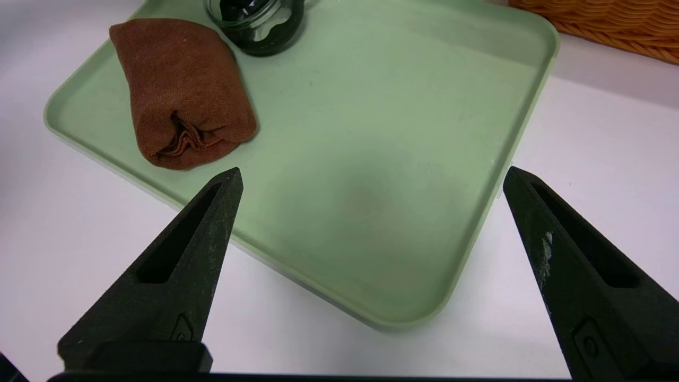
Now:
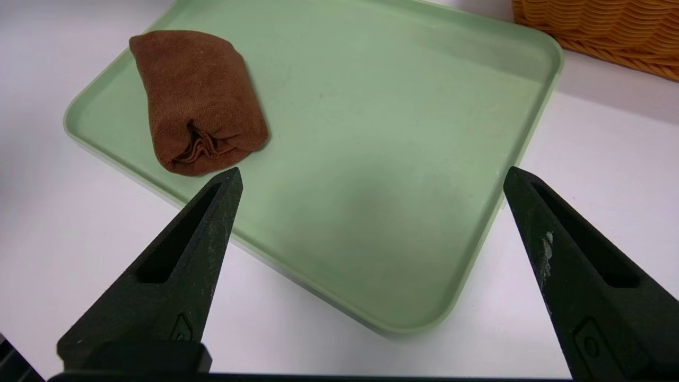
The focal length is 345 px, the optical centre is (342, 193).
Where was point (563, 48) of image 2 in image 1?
[559, 31]
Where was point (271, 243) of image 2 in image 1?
[262, 238]
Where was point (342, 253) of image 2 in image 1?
[334, 247]
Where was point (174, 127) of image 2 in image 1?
[157, 119]
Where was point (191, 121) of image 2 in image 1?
[175, 112]
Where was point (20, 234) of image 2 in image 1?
[3, 233]
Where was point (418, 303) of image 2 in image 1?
[412, 297]
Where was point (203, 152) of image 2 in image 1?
[190, 144]
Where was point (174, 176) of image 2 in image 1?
[159, 170]
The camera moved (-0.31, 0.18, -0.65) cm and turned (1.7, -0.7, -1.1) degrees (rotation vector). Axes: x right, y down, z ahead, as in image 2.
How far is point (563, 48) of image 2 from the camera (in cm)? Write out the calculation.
In image 1: (559, 31)
Lens distortion: small
Without the rotation = (559, 31) rotated by (-1.7, 0.7, 1.1) degrees = (565, 46)
Disparity in x = 565 - 563 = 2 px, too small to triangulate
Estimated depth ≈ 28.4 cm
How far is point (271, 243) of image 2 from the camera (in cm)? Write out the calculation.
In image 1: (262, 238)
Lens distortion: small
Without the rotation = (262, 238) rotated by (-1.7, 0.7, 1.1) degrees = (265, 247)
Disparity in x = 265 - 271 = -6 px, too small to triangulate
Estimated depth ≈ 24.8 cm
